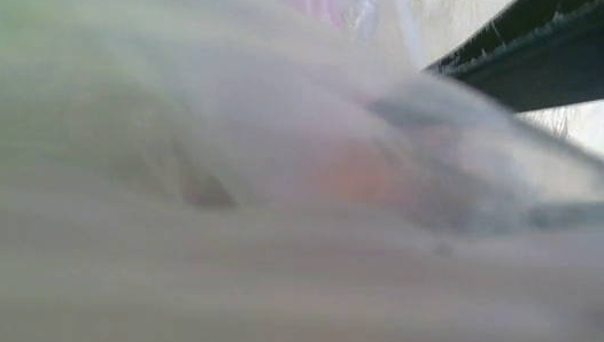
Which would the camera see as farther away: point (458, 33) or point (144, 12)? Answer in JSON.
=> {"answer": "point (458, 33)"}
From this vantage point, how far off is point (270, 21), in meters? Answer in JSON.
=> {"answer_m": 0.156}
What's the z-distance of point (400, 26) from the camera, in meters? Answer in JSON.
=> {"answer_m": 0.211}
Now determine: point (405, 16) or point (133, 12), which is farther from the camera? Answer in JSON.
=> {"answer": "point (405, 16)"}
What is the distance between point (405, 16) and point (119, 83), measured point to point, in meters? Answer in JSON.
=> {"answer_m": 0.133}
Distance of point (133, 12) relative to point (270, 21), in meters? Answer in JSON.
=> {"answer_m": 0.041}
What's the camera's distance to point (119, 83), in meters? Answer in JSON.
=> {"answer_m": 0.127}
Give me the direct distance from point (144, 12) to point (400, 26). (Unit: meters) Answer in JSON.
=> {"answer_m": 0.115}
